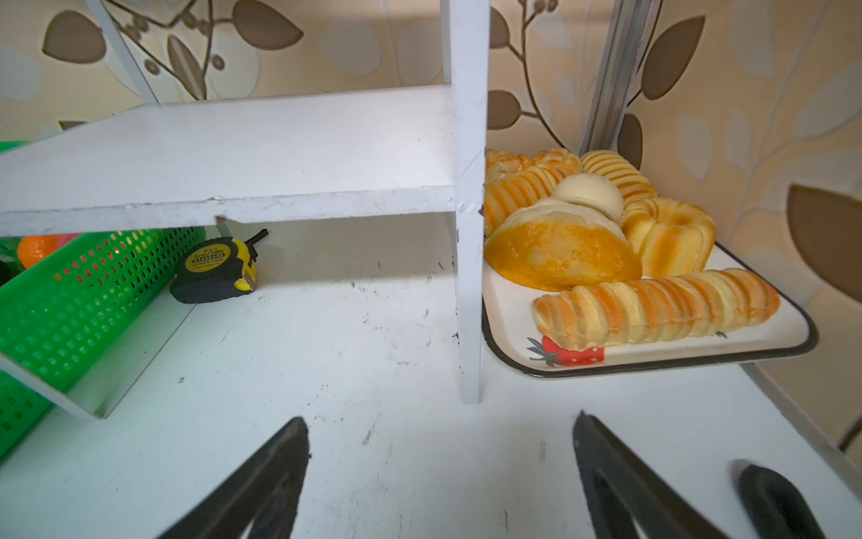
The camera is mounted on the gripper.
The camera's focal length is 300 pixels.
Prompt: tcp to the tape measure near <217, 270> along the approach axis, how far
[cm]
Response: 20.6 centimetres

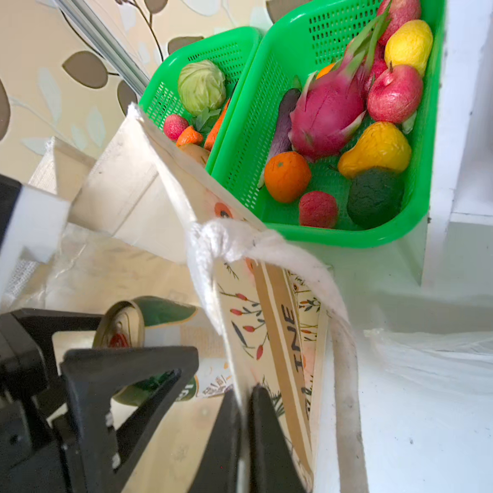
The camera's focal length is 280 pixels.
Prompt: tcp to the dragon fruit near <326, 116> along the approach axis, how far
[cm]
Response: 32.7 centimetres

